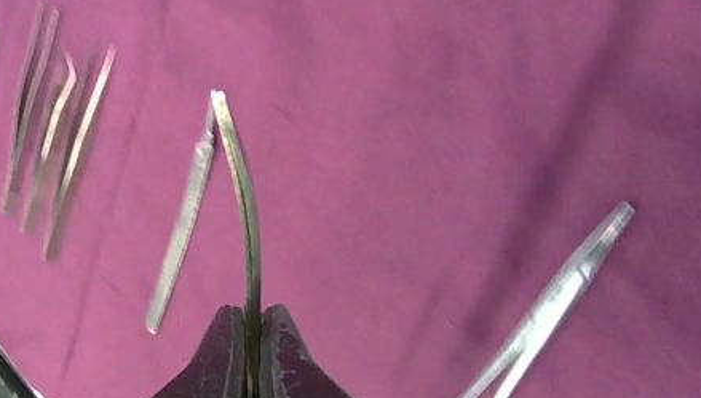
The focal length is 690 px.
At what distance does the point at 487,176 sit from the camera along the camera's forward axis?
23.5 centimetres

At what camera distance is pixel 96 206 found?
1.185 feet

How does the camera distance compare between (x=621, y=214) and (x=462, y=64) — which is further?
(x=462, y=64)

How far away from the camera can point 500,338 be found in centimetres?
23.4

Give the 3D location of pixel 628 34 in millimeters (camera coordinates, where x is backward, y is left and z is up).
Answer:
(-209, -78, 46)

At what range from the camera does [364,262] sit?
26.4 centimetres

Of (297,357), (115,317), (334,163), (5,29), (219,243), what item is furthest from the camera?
(5,29)

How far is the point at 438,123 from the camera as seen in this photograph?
0.24 m

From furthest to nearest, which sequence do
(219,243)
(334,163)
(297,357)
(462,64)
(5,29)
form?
(5,29)
(219,243)
(334,163)
(462,64)
(297,357)

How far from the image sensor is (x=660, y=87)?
0.20 m

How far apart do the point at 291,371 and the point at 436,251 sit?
0.15 meters

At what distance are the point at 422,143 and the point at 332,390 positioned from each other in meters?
0.16

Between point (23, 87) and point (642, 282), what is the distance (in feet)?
1.14

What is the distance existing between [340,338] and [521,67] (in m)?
0.12

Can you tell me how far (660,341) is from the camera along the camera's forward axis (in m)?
0.21

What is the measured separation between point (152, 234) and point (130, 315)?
49mm

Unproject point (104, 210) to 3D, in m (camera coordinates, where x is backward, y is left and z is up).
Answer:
(-0.358, 0.132, -0.006)

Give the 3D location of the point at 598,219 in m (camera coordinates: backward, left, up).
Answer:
(-0.216, -0.072, -0.007)

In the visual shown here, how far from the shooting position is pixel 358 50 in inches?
10.29

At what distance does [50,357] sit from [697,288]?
34.4 cm

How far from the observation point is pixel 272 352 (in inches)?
4.27

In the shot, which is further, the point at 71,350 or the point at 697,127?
the point at 71,350

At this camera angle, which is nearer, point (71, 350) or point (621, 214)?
point (621, 214)
